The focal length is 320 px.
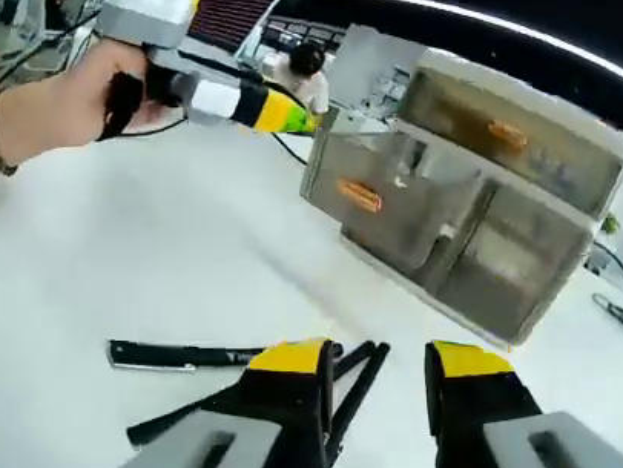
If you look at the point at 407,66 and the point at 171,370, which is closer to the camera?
the point at 171,370

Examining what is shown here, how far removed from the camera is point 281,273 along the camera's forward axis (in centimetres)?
26.8

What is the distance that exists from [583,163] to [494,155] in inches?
3.23

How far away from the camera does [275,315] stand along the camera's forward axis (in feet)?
0.718

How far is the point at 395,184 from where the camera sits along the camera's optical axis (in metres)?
0.198

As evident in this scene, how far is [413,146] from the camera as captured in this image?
29.1 cm

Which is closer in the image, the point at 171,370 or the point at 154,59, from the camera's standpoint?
the point at 171,370

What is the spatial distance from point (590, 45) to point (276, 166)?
406.0 cm

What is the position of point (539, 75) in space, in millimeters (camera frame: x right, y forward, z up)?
(3437, 3641, 2434)

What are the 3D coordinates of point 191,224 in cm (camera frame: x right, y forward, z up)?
(-11.0, 28.1, 0.6)

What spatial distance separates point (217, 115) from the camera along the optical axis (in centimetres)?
20.0

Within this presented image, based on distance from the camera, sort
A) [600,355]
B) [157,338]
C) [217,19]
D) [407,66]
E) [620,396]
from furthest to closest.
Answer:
[407,66]
[217,19]
[600,355]
[620,396]
[157,338]

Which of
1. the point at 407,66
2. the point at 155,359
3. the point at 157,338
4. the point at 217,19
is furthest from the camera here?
the point at 407,66

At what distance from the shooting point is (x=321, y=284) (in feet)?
0.899

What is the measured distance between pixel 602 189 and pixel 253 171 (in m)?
0.431

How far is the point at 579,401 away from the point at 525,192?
21.2 cm

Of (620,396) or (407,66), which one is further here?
(407,66)

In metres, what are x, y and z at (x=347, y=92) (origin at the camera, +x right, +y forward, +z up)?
(0.603, 5.550, 2.597)

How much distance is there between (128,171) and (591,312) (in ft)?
2.449

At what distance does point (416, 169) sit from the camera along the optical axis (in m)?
0.293

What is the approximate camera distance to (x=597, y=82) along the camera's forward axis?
2.928 meters

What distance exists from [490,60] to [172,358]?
18.713 ft

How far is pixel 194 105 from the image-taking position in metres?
0.188
